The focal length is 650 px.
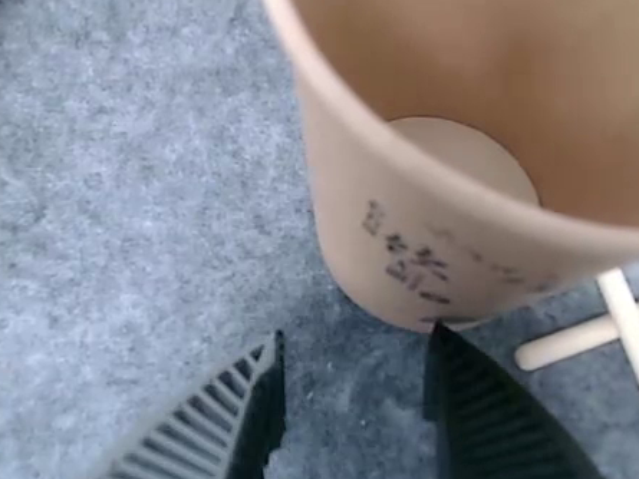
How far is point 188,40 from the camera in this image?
0.154 m

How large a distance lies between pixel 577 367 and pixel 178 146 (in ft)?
0.327

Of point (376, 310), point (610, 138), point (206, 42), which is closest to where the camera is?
point (610, 138)

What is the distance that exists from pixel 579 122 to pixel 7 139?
122 millimetres

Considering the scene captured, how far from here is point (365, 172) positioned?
64 millimetres

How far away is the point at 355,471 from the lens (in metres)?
0.133

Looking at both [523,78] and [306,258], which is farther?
[306,258]

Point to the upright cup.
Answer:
[464, 177]

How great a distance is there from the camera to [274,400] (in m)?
0.114

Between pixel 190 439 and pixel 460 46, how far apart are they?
83 mm

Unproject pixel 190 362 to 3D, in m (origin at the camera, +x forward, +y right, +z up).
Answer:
(0.138, -0.027, -0.026)

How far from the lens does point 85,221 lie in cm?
14.6

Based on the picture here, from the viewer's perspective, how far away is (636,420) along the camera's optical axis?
13.2 cm

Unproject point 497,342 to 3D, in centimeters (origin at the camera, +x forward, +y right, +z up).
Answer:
(13.7, 3.8, -2.2)

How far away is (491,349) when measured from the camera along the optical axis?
13.7cm

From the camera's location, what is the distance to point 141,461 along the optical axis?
0.296ft

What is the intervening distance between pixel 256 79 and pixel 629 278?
0.310 feet

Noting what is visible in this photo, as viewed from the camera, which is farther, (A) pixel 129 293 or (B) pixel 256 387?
(A) pixel 129 293
